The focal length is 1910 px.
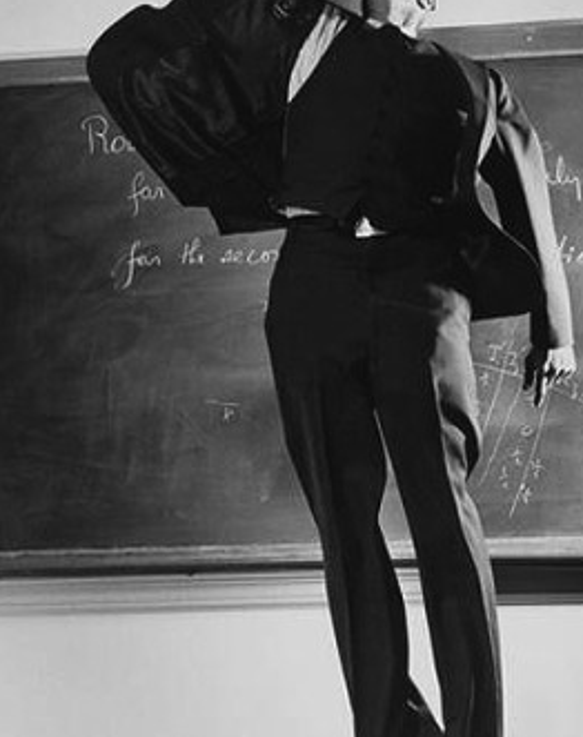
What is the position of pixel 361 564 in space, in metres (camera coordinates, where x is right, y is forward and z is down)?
(0.12, 3.34, 0.34)

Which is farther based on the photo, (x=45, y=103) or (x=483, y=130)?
(x=45, y=103)

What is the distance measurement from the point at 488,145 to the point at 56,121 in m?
1.59

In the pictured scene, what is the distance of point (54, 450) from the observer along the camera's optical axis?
4504 millimetres

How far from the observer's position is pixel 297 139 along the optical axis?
3.42 meters

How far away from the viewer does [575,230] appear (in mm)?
4464

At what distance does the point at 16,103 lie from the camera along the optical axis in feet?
15.4

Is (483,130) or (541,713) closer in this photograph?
(483,130)

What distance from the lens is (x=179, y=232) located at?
459 cm

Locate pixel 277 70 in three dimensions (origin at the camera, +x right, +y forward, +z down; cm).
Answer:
(-3, 343, -54)

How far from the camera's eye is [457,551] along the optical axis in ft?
10.7

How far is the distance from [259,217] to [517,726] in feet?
4.66

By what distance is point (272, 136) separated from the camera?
11.4ft

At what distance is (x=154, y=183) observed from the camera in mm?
4622

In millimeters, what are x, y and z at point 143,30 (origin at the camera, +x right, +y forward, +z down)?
(-268, 3434, -611)

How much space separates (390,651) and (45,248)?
5.61 feet

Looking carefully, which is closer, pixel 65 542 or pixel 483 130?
pixel 483 130

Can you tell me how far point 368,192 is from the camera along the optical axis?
3356 millimetres

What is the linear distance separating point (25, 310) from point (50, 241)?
0.18 metres

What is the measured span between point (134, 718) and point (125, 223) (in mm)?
1163

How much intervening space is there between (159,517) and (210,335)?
45 centimetres
